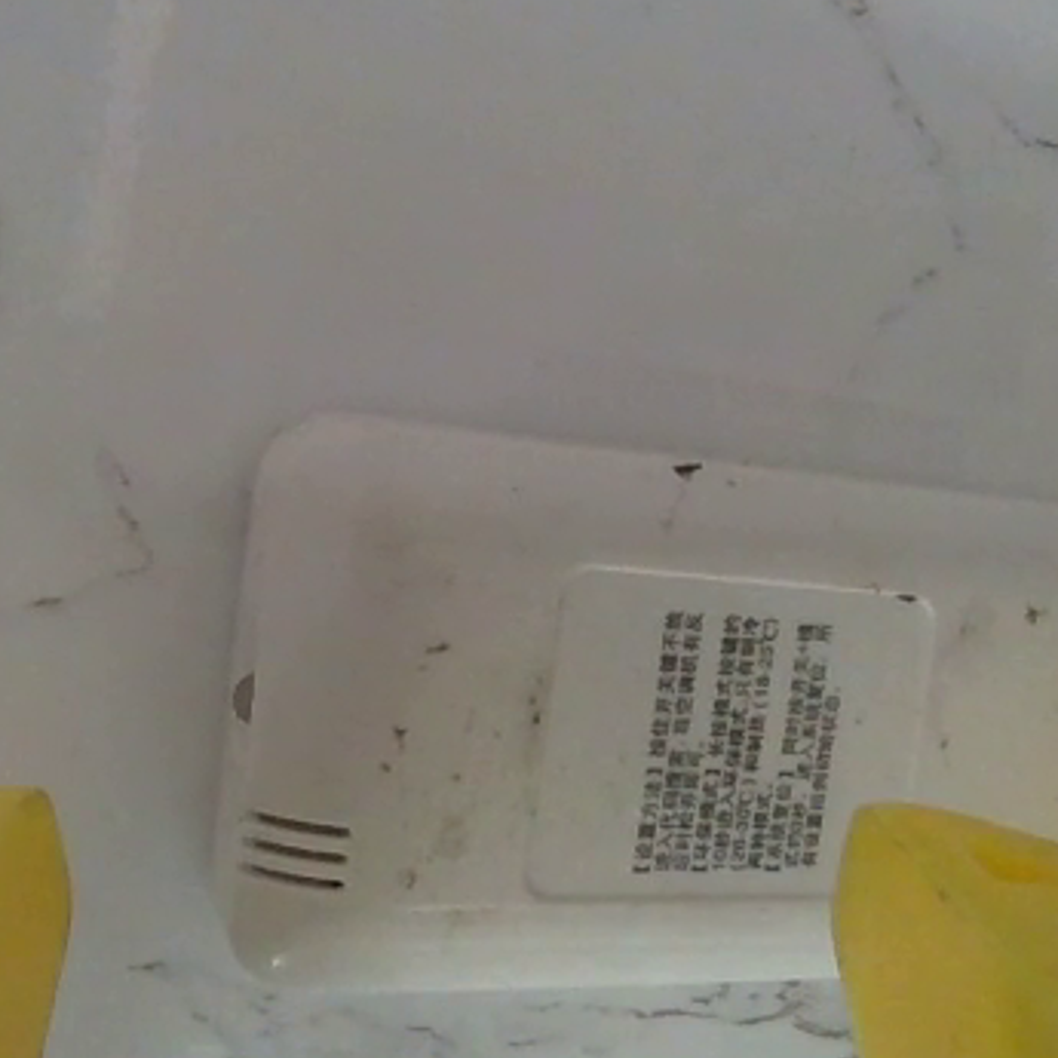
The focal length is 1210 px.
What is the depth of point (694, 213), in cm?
13.2
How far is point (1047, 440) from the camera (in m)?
0.148
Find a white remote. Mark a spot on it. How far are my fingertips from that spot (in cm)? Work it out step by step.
Where the fingertips would meet: at (455, 860), depth: about 9.5 cm
White remote: at (476, 673), depth: about 10.8 cm
Forward = object depth - fingertip depth = 10.8 - 9.5 = 1.3 cm
Right of the fingertips: about 0.2 cm
Down from the fingertips: about -1.3 cm
Distance = sqrt(forward^2 + right^2 + down^2) = sqrt(1.3^2 + 0.2^2 + (-1.3)^2) = 1.8 cm
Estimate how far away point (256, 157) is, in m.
0.118
